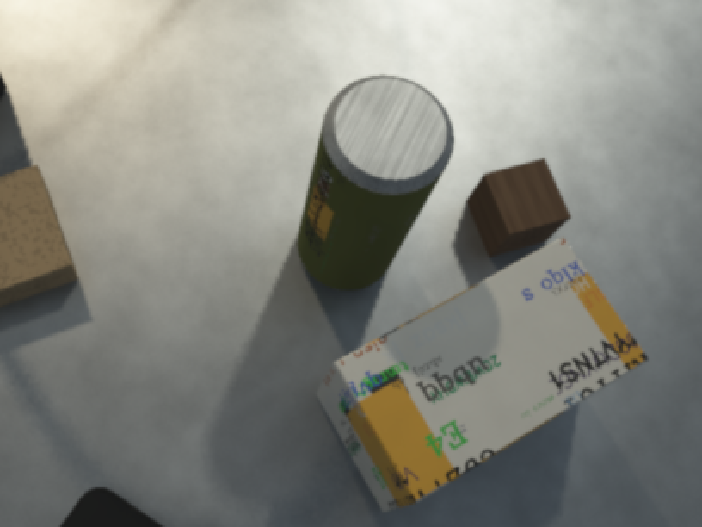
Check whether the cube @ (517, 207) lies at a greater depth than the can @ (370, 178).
yes
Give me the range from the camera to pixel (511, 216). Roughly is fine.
43 cm
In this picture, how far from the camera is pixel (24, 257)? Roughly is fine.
40 cm
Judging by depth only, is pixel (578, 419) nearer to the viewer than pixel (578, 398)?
no
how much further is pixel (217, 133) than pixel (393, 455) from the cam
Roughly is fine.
12 cm
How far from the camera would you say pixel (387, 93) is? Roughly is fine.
33 cm
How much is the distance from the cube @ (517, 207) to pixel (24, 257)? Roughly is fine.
25 cm
